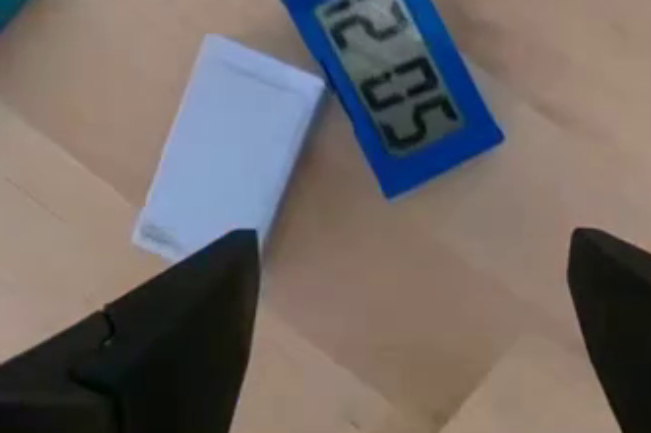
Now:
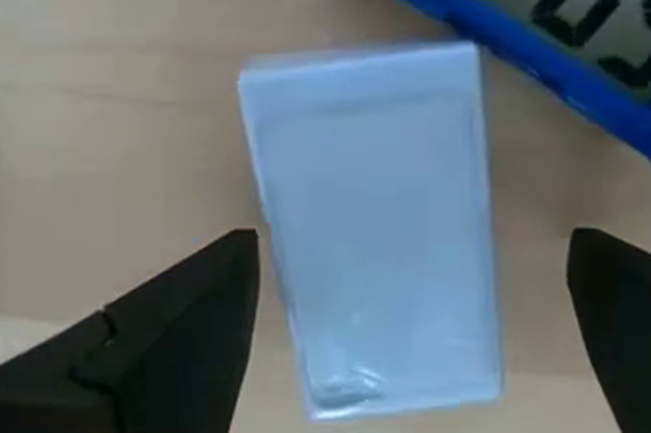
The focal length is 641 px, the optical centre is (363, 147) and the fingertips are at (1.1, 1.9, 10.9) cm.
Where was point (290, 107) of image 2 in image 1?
[221, 60]
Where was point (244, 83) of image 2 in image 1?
[207, 37]
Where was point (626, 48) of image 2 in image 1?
[397, 125]
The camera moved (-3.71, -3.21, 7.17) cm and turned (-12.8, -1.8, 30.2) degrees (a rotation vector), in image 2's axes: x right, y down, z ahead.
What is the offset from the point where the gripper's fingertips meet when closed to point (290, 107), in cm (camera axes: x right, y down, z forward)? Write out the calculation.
Match in image 1: (221, 60)
Lens distortion: small
Corrected for the turn = (221, 60) rotated by (12.8, 1.8, -30.2) degrees = (173, -1)
Disparity in x = 173 − 290 = -117 px
Pixels from centre = 173 − 363 = -190 px
Depth = (focal length × move right − pixels from centre × move ahead) / disparity = (641 × (-3.71) − (-190) × 7.17) / (-117) = (-2378.11 − (-1362.3)) / (-117) = -1015.81 / (-117) = 8.7 cm
Right of the camera = (x − centre x) × depth / focal length = (290 − 363) × 8.7 / 641 = -1.0 cm
Down from the camera = (y − centre y) × depth / focal length = (107 − 147) × 8.7 / 641 = -0.5 cm
From the fingertips = (right, down, depth) − fingertips = (-1.0, -0.5, 8.7) − (1.1, 1.9, 10.9) = (-2.1, -2.4, -2.2) cm
Would the fingertips close on that exact spot? no
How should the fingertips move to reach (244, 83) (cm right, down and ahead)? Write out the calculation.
Match in image 1: (207, 37)
Lens distortion: small
Corrected for the turn = (207, 37) rotated by (12.8, 1.8, -30.2) degrees = (147, -15)
Disparity in y = -15 − 83 = -98 px
Pixels from centre = -15 − 147 = -162 px
Depth = (focal length × move down − pixels from centre × move ahead) / disparity = (641 × (-3.21) − (-162) × 7.17) / (-98) = (-2057.61 − (-1161.54)) / (-98) = -896.07 / (-98) = 9.1 cm
Right of the camera = (x − centre x) × depth / focal length = (244 − 363) × 9.1 / 641 = -1.7 cm
Down from the camera = (y − centre y) × depth / focal length = (83 − 147) × 9.1 / 641 = -0.9 cm
From the fingertips = (right, down, depth) − fingertips = (-1.7, -0.9, 9.1) − (1.1, 1.9, 10.9) = (-2.8, -2.8, -1.8) cm
Would the fingertips close on that exact spot? no
